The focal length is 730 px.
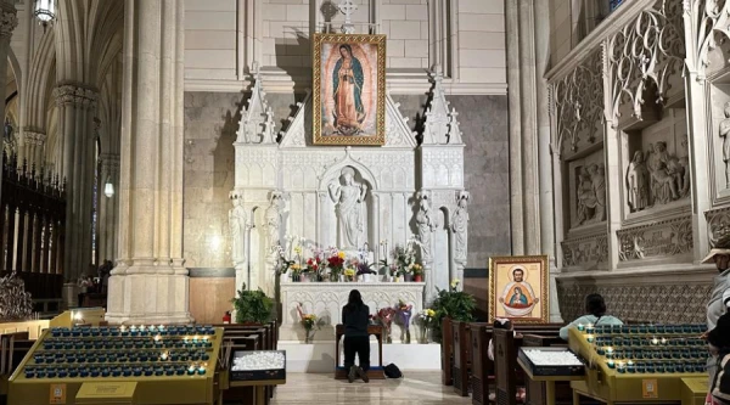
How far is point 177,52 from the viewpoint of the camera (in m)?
14.1

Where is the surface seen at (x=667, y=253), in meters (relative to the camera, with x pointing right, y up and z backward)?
(3.84, -0.65, -9.31)

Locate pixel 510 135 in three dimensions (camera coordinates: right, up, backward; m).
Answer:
(2.86, 1.32, -14.43)

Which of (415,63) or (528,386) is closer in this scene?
(528,386)

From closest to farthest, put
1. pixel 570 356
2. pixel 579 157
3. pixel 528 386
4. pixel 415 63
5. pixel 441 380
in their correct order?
1. pixel 570 356
2. pixel 528 386
3. pixel 441 380
4. pixel 579 157
5. pixel 415 63

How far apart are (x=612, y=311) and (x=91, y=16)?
57.2 feet

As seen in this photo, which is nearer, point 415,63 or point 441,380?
point 441,380

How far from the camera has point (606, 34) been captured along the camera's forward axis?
436 inches

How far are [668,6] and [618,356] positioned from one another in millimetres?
5652

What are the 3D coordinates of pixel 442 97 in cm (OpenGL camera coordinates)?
(151, 204, -1434)

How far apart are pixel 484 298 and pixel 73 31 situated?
14747mm

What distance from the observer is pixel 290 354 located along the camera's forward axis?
12.2 meters

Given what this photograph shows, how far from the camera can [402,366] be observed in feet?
40.6

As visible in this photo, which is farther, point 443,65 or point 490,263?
point 443,65

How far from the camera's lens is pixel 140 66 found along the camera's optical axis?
516 inches

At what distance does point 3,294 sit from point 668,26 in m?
10.2

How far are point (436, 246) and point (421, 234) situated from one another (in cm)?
39

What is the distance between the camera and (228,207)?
14219mm

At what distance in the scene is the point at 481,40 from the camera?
14.9m

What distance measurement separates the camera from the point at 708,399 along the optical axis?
3.97m

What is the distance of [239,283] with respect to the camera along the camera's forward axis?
13.6 m

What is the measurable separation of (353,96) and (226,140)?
2.63 meters

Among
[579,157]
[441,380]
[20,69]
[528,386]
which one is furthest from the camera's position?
[20,69]
